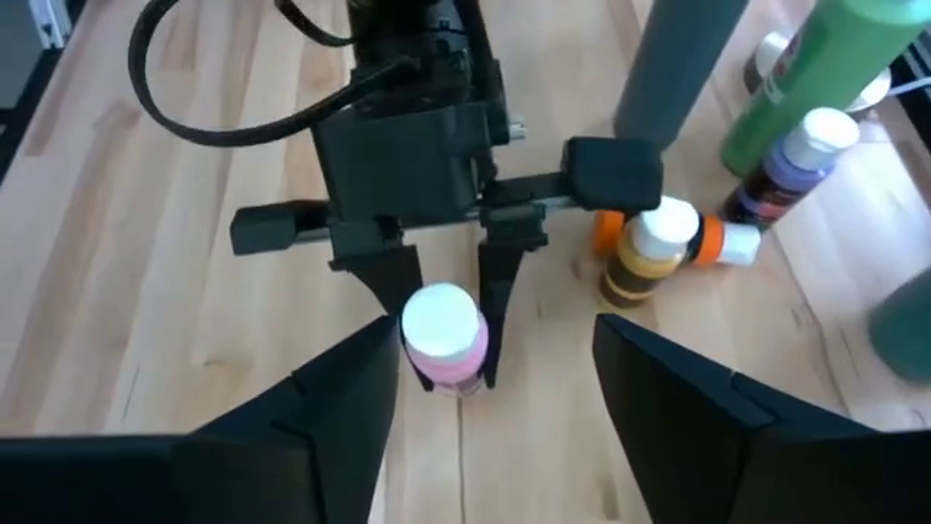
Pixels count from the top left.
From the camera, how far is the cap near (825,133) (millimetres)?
243 millimetres
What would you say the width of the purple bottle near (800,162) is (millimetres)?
30 millimetres
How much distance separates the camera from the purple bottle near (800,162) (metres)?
0.257 metres
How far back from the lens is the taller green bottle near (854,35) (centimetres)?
23.9 centimetres
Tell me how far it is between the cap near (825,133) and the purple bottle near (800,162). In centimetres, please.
1.9 centimetres
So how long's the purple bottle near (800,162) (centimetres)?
8.2 centimetres
